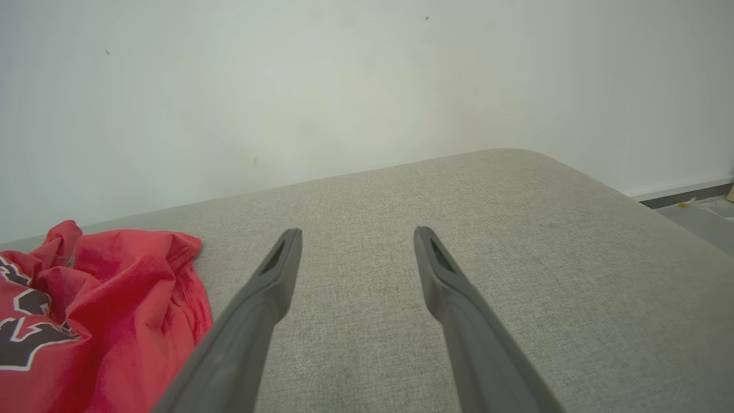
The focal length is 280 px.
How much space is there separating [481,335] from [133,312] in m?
0.228

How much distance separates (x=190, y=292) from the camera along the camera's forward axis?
0.759 ft

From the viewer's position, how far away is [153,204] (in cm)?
60.7

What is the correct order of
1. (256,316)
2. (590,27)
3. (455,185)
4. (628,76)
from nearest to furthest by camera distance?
(256,316), (455,185), (590,27), (628,76)

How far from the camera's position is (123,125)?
52.5 cm

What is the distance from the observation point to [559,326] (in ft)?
0.575

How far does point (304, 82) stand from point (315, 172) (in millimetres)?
175

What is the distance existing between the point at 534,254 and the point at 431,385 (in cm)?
13.9

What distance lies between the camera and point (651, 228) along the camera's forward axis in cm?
23.8

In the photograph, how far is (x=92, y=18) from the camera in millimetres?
438

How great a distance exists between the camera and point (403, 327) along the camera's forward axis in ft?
0.629

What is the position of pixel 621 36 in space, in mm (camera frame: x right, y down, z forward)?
(497, -380, 522)

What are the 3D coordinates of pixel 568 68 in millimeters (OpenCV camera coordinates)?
(400, -322, 547)

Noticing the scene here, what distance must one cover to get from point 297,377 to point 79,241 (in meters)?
0.259

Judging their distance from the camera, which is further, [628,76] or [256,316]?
[628,76]

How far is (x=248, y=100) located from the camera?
1.729 ft

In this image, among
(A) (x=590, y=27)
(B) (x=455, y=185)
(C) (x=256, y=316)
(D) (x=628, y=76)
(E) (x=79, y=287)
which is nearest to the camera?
(C) (x=256, y=316)

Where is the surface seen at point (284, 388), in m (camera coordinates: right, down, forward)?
(-0.052, 0.098, 0.171)

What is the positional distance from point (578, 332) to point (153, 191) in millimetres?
744

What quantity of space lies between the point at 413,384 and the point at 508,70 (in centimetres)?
60.6

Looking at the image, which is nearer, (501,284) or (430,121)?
(501,284)

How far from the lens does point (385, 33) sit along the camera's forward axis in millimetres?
496

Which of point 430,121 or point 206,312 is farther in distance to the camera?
point 430,121
